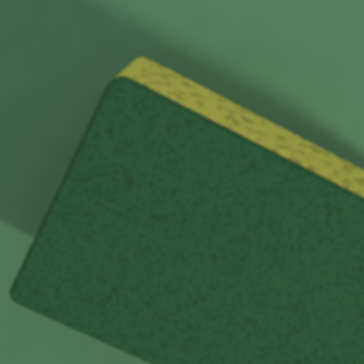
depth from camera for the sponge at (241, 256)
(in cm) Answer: around 18.1 cm
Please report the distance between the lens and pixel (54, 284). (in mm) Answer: around 190 mm
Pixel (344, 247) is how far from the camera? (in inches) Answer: around 6.9 in
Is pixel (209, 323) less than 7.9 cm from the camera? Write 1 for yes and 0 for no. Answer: 0
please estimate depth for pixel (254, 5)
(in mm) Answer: around 193 mm
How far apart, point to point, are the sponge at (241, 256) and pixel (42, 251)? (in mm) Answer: around 50 mm
